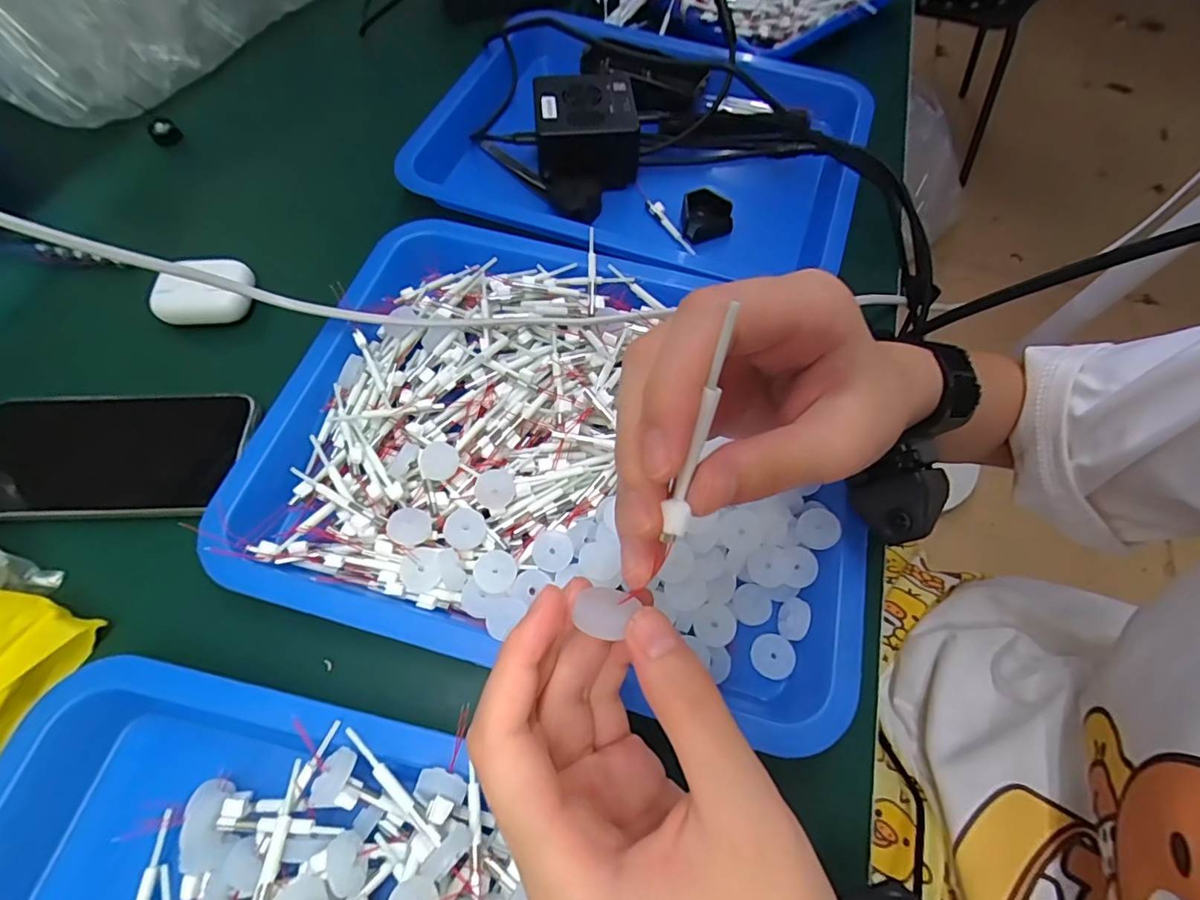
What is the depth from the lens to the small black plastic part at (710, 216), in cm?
40.3
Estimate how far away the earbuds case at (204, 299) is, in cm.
35.4
